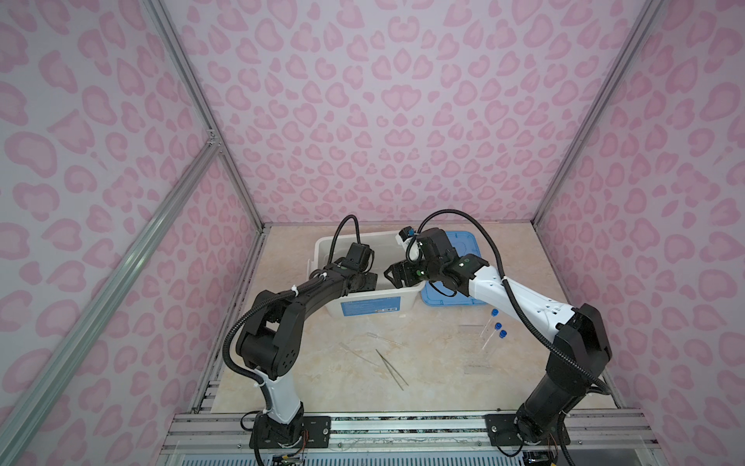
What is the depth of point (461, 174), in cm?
109.0
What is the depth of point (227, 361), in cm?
45.2
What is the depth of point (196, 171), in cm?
82.0
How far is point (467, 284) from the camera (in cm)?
58.7
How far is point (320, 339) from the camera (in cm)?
91.8
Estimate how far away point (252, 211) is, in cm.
118.6
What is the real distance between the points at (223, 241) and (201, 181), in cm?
21.3
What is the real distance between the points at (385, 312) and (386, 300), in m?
0.083
